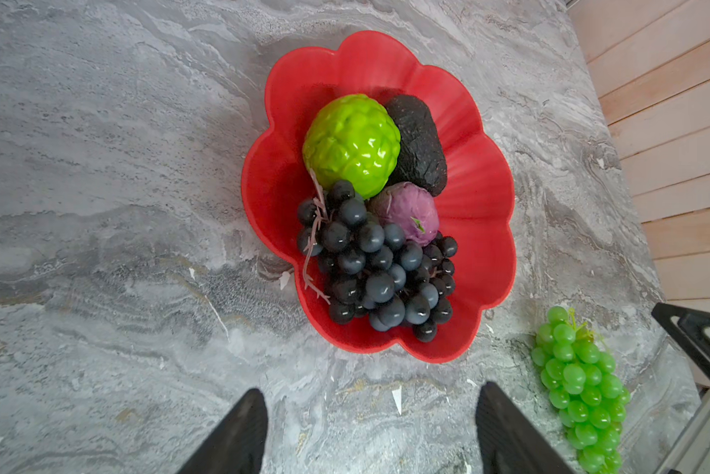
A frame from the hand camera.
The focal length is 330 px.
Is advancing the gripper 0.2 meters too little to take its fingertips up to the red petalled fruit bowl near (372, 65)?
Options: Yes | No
Yes
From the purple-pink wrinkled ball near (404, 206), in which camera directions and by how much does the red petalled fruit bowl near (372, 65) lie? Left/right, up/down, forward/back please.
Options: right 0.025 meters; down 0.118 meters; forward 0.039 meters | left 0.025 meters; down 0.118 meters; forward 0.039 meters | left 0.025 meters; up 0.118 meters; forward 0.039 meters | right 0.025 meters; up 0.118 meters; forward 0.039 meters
left 0.025 meters; up 0.118 meters; forward 0.039 meters
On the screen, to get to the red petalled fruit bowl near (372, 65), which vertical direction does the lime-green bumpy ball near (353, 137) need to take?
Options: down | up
up
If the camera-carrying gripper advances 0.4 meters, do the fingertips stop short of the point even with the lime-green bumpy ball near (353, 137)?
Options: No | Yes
No
